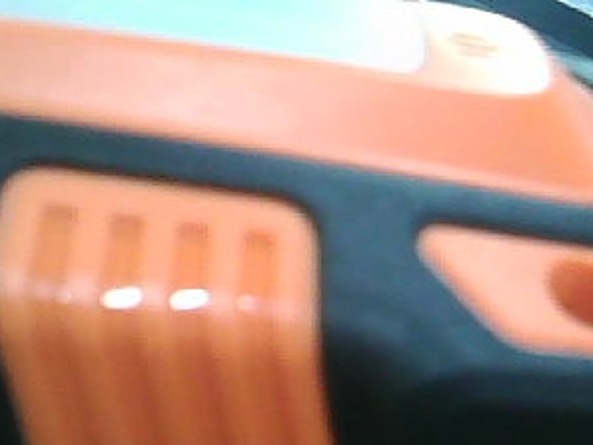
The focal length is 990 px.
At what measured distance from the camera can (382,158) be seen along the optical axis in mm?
68

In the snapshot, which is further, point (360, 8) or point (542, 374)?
point (360, 8)

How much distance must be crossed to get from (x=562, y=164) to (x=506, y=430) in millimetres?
22

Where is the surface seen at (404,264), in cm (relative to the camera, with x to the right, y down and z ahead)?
(0.7, 0.3, 6.2)

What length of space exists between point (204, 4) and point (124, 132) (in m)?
0.025

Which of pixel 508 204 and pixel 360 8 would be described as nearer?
pixel 508 204

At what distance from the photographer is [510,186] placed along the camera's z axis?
6.8 centimetres

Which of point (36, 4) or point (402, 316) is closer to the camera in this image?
point (402, 316)

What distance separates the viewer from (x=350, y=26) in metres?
0.088

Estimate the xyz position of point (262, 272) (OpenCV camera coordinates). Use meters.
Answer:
(-0.002, 0.003, 0.061)

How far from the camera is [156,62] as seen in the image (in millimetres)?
74

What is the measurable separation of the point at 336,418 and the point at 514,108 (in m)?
0.028

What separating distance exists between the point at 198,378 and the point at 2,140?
0.065ft

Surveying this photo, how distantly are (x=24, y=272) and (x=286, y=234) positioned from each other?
16 millimetres

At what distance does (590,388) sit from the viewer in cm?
5.7

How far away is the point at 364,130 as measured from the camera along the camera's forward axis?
0.231 ft

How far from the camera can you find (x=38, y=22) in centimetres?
7.7

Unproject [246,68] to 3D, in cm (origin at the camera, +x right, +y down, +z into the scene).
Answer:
(-0.4, -1.2, 7.5)

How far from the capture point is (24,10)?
0.079m

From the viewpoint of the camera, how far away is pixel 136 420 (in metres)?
0.063
